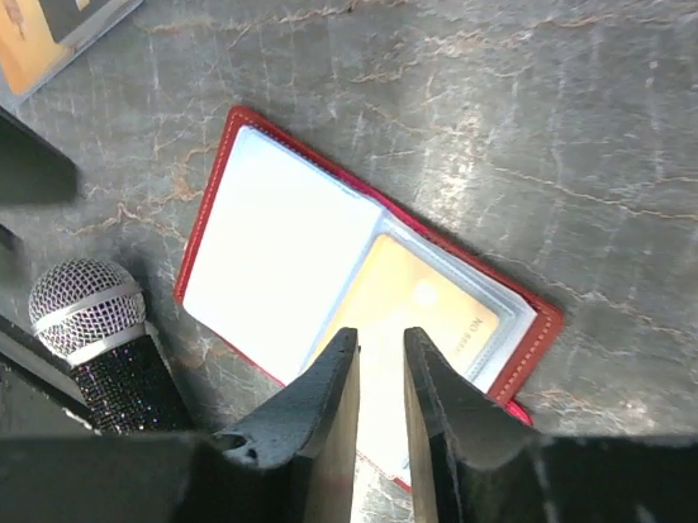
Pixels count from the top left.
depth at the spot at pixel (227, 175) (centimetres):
23.5
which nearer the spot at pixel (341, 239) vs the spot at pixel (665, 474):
spot at pixel (665, 474)
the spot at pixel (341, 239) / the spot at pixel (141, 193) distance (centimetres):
12.2
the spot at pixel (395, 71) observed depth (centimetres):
19.9
